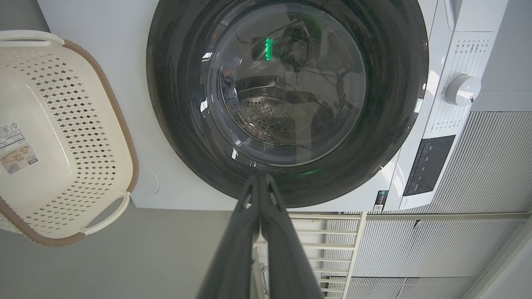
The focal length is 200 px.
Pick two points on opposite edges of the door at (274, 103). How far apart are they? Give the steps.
Physical size ≈ 43.8 cm
Opposite edges: (152, 103), (415, 103)
Apparent size = 415 - 152 = 263 px
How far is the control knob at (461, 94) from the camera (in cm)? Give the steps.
Physical size ≈ 4.8 cm
Opposite edges: (458, 106), (467, 75)
Apparent size = √((467 - 458)² + (106 - 75)²) = 32 px
Depth = focal length · physical size / apparent size = 200 · 4.8 / 32 = 30.0 cm
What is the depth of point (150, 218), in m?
0.65
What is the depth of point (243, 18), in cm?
32.8
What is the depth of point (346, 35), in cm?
32.0
